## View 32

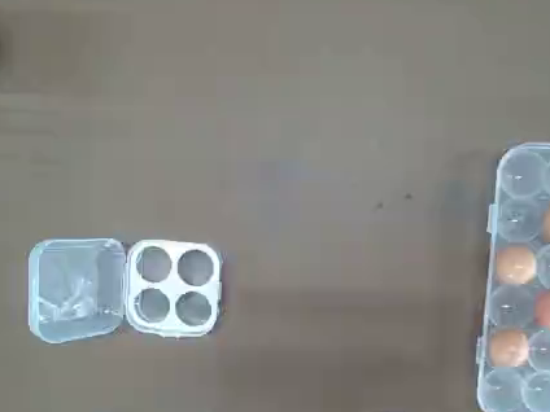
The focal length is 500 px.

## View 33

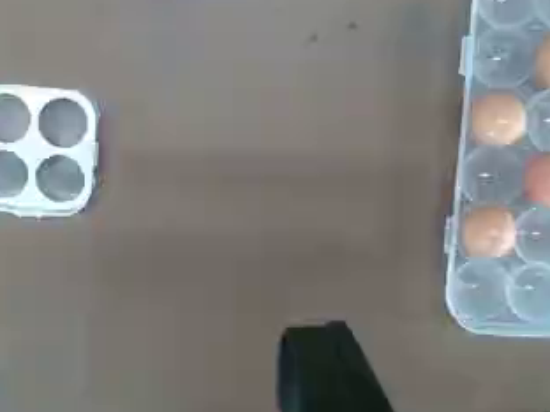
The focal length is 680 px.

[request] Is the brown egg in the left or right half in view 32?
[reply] right
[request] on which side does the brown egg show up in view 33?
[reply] right
